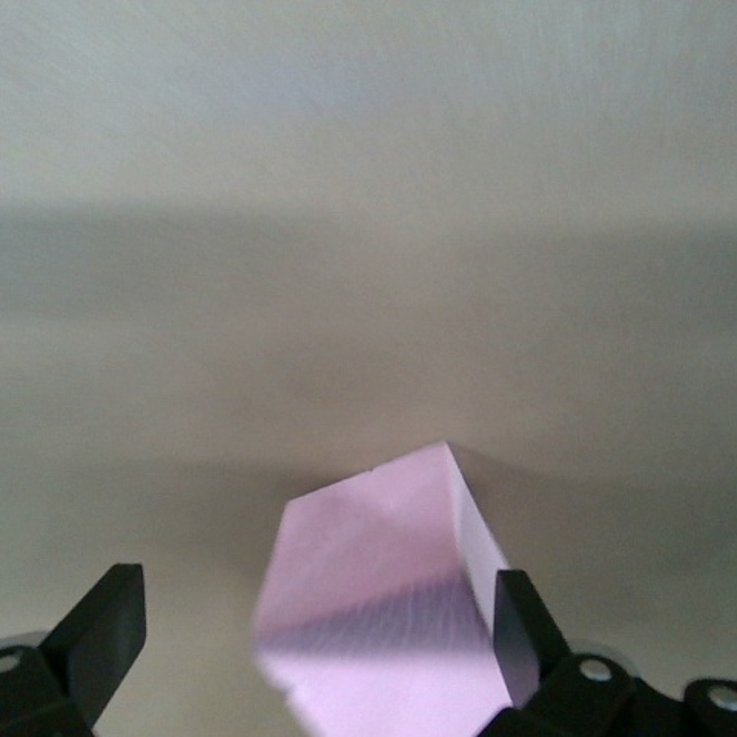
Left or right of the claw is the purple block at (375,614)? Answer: Right, that's it.
